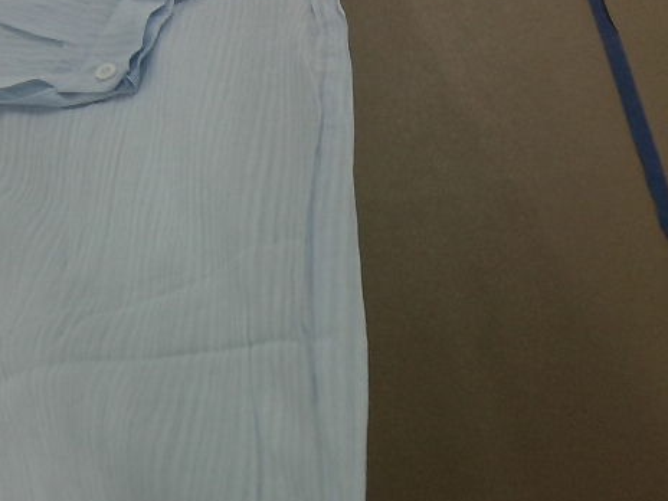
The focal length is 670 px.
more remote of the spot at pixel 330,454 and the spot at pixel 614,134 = The spot at pixel 614,134
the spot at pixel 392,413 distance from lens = 30.3 cm
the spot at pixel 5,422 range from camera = 30.8 cm
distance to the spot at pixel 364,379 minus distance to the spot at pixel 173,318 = -9.7 cm
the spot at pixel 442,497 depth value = 28.8 cm
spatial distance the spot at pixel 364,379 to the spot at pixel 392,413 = 9.1 cm
